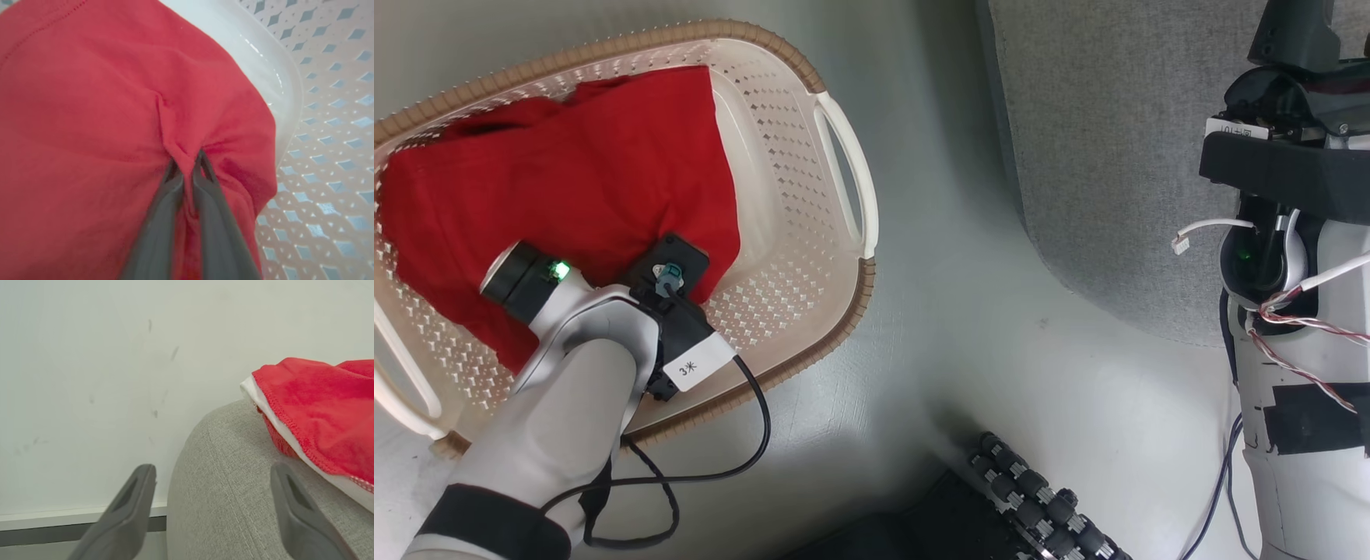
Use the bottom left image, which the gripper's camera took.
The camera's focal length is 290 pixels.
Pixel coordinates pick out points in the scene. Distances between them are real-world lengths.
Between the spot at pixel x=334, y=393 and the spot at pixel x=17, y=367, the distance is 39 centimeters.
Between the spot at pixel x=10, y=355 and the spot at pixel x=8, y=496, the one more in the foreground is the spot at pixel x=10, y=355.
Seen from the camera, the spot at pixel x=334, y=393 lies at a depth of 19 centimeters.
Between the spot at pixel x=5, y=503 and the spot at pixel x=17, y=367, the one that comes first in depth is the spot at pixel x=17, y=367.
The distance from the camera to the spot at pixel x=304, y=388 is 19 centimeters.
Measured from the camera, the spot at pixel x=176, y=424 is 46 centimeters away.
